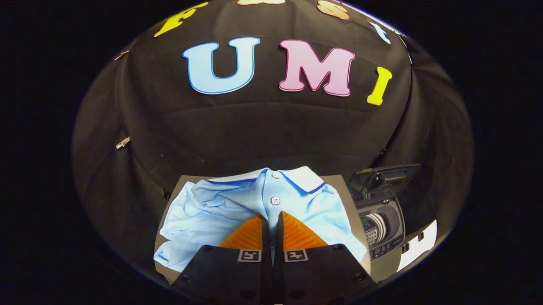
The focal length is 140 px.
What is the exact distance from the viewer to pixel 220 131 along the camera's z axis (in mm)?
624

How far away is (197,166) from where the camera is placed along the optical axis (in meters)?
0.74

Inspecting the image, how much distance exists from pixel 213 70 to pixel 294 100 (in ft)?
1.31

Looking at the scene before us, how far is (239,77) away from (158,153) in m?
0.72

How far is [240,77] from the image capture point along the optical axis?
467 millimetres

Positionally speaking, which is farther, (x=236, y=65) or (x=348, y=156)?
(x=348, y=156)

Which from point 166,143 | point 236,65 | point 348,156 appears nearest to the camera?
point 236,65

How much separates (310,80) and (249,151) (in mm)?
515

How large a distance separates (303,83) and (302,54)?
6.56 inches

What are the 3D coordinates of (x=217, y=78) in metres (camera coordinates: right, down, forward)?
(-0.242, -0.363, 0.445)

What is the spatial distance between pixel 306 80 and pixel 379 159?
3.033ft

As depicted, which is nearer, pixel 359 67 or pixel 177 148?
pixel 359 67

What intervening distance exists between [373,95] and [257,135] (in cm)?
71.5

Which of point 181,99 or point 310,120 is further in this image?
point 310,120

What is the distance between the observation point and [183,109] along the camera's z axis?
503 millimetres

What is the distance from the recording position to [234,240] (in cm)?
8.1

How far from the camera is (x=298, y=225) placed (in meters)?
0.11

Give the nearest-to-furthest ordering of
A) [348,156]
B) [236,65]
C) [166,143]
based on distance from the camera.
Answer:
1. [236,65]
2. [166,143]
3. [348,156]

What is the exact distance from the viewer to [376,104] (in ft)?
1.94

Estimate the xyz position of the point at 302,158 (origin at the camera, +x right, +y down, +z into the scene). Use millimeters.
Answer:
(167, 30, 827)

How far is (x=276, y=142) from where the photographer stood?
728 millimetres

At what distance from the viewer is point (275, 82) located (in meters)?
0.51

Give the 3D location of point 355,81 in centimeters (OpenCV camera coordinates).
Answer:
(40.5, -42.7, 50.2)
